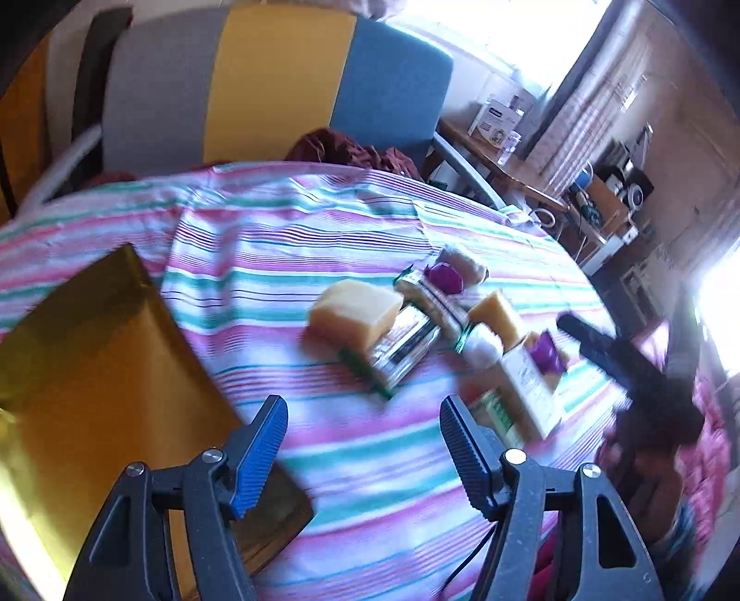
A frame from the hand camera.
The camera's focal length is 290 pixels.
Please tell me the depth of the spot at pixel <194, 261> as seen from the camera. Use mm. -> 261
Estimate, in the real 3D scene, the distance from the spot at pixel <136, 291> to the spot at pixel <514, 234>. Use mm. -> 687
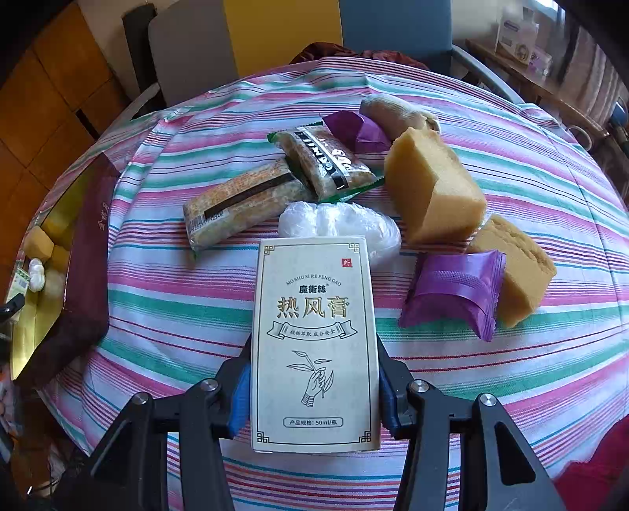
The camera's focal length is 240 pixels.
Please tell me the depth of the spot at pixel <255, 245> as seen from the camera. Use mm. -> 176
Estimate, in the real 3D scene, the distance from the spot at pixel <488, 152> to the spot at pixel <397, 403>. Use mm. -> 282
